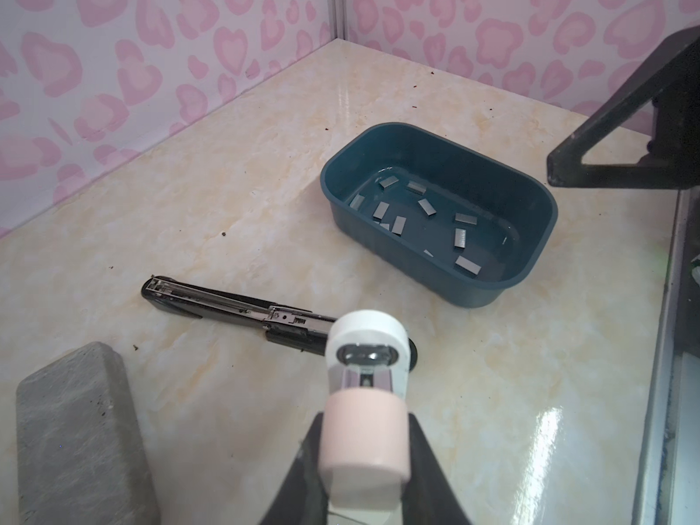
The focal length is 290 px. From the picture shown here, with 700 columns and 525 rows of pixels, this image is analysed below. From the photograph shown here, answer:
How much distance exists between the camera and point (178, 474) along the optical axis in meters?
0.248

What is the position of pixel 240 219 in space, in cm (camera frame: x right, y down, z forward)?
(-14.5, -5.4, 40.0)

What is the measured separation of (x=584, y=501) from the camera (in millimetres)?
220

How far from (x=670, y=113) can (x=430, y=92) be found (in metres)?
0.488

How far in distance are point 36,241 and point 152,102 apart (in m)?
0.257

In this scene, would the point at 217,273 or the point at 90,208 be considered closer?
the point at 217,273

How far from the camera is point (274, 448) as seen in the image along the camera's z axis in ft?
0.832

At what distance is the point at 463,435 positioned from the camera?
0.249 meters

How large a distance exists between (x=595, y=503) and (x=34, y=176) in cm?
72.3

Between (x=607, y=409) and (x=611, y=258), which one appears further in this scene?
(x=611, y=258)

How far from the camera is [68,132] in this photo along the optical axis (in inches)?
17.22

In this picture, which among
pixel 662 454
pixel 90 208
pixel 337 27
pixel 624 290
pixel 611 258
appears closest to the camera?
pixel 662 454

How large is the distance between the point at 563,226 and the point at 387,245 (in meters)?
0.244

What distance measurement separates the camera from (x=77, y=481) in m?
0.221

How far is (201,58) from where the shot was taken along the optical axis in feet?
1.738

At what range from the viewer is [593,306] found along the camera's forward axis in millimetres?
304

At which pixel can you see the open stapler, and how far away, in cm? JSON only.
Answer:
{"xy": [228, 307], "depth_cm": 30.3}

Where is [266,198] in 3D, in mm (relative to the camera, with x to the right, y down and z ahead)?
(-116, -83, 418)
